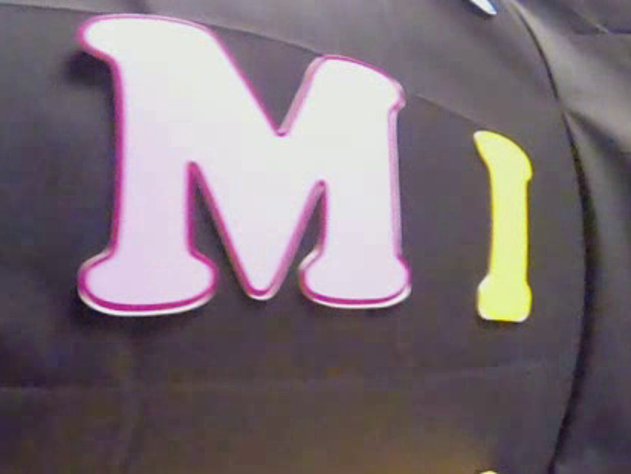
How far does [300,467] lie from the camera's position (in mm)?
479

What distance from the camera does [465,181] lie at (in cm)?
61.1

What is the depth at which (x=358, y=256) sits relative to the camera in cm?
49.0

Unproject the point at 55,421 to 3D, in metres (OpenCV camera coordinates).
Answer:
(-0.208, 0.170, 0.330)

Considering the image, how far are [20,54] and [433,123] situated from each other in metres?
0.452

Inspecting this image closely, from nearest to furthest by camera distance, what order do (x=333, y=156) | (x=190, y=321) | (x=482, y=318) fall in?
(x=190, y=321), (x=333, y=156), (x=482, y=318)

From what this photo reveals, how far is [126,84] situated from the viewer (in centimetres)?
37.6

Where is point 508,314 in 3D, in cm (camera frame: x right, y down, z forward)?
(27.8, 9.5, 65.2)

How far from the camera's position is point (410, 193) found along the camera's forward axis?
544mm

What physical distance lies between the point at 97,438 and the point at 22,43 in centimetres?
39.7

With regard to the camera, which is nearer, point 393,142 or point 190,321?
point 190,321

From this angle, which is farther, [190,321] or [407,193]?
[407,193]

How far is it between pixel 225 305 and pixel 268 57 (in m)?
0.280

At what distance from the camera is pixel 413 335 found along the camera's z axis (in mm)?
538

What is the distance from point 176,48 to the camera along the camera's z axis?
409 millimetres

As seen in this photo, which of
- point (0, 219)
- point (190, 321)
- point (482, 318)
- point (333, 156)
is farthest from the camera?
point (482, 318)

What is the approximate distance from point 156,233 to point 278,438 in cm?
26.1

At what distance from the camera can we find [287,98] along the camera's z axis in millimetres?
468

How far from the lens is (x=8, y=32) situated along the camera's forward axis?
12.93 inches

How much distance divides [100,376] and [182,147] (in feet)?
0.749

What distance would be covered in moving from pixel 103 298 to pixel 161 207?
0.096 m

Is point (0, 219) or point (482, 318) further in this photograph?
point (482, 318)

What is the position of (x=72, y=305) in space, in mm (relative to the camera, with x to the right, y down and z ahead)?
(-184, 56, 335)
